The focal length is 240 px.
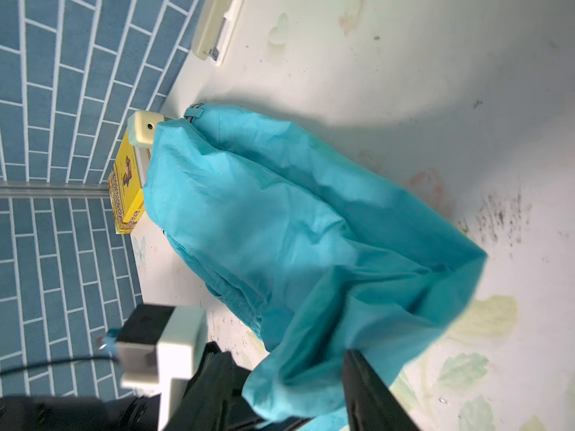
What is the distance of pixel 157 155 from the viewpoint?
349mm

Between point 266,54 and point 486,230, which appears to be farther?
point 266,54

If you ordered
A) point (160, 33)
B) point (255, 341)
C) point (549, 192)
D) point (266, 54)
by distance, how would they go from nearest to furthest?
point (549, 192)
point (266, 54)
point (255, 341)
point (160, 33)

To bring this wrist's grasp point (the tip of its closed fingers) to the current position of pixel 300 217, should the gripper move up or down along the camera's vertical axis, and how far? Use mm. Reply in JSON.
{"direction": "up", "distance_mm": 51}

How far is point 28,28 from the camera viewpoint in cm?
37.2

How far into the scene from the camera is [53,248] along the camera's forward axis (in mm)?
655

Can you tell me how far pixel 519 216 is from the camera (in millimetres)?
175

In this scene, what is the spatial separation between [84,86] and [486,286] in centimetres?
70.1

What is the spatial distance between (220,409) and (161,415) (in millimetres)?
118

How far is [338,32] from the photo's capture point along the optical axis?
0.26 m

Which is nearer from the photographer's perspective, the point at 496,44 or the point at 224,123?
the point at 496,44

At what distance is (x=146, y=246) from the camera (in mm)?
667

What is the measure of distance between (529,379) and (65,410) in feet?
1.02

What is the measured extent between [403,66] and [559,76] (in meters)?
0.10

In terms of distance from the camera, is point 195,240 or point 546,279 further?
point 195,240

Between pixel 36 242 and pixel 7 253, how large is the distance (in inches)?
2.28

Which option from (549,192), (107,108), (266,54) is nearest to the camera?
(549,192)

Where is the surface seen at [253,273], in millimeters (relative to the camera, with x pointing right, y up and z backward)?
(-44, -70, -308)

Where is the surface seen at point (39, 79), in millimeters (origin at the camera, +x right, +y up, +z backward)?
(-465, 236, -441)

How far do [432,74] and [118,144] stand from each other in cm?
74.6

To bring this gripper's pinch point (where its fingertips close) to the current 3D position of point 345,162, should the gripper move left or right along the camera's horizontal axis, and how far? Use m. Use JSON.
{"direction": "right", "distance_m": 0.058}

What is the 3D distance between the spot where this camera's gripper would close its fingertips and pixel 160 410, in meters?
0.14

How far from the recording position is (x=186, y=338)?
0.14m

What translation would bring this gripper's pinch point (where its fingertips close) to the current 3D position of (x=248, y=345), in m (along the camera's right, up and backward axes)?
(-0.059, -0.140, -0.284)

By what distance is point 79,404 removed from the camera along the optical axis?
14.9cm

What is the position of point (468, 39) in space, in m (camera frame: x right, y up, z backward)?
(0.134, 0.123, -0.189)

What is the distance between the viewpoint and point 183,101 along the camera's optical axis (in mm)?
479
